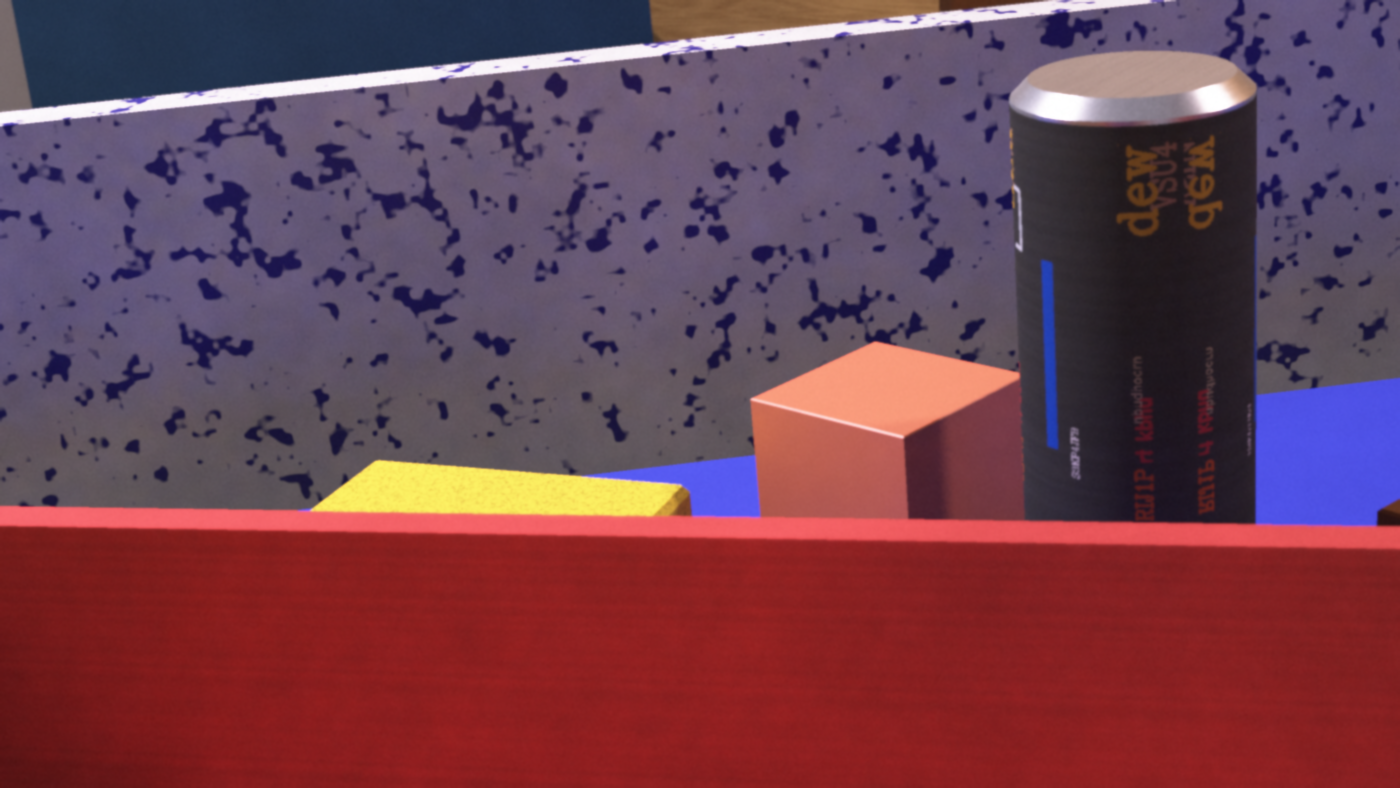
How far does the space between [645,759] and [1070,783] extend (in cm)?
8.3

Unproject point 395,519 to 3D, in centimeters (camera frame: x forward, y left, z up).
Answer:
(43.4, 6.0, -2.5)

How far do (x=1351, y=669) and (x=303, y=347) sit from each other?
403mm

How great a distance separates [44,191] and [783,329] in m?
0.238

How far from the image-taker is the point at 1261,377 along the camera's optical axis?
0.747 m

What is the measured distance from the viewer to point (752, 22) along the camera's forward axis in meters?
3.036

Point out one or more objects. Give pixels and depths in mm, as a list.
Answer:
- can (1136, 288): 470 mm

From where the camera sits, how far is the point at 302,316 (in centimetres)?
70.5

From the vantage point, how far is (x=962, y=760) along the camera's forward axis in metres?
0.418

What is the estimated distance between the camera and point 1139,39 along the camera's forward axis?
70.3 cm

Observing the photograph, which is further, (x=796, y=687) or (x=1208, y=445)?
(x=1208, y=445)

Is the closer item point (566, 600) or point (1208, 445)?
point (566, 600)

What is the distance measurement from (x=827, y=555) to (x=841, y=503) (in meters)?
0.134

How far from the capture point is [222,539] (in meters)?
0.438

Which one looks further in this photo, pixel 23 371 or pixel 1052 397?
pixel 23 371

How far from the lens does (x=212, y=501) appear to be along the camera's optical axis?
0.723 meters

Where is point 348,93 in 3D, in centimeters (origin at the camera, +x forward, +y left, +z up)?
(68.2, 10.9, 9.3)

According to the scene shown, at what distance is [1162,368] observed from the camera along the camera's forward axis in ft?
1.561
